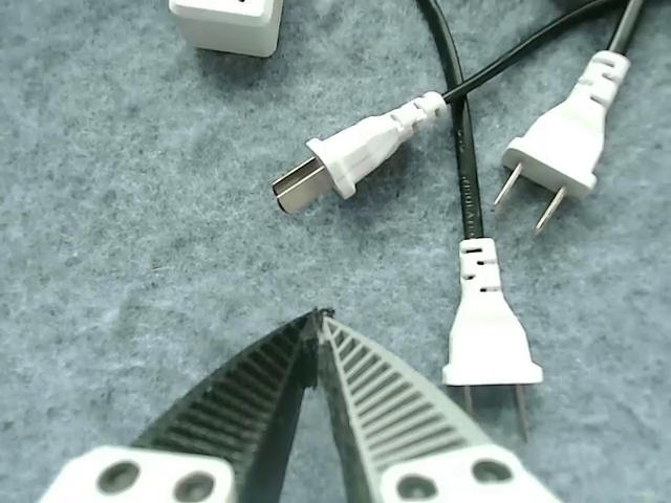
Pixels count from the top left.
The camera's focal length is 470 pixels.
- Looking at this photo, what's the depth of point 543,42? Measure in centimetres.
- ~13.8 centimetres
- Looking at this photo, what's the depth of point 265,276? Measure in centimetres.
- ~14.4 centimetres
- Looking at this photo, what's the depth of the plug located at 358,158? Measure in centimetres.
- ~12.4 centimetres
